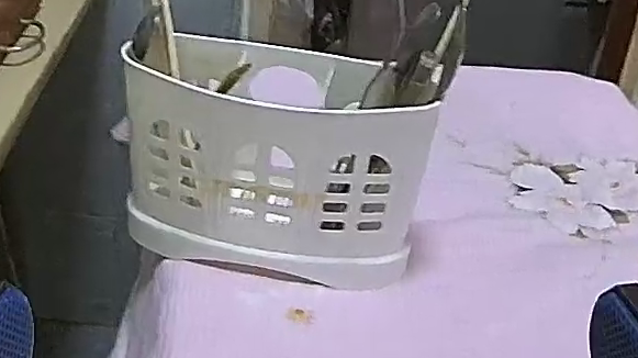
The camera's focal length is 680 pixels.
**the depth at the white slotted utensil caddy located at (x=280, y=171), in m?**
Approximately 0.373 metres.

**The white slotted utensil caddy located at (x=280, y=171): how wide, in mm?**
Approximately 172 millimetres.

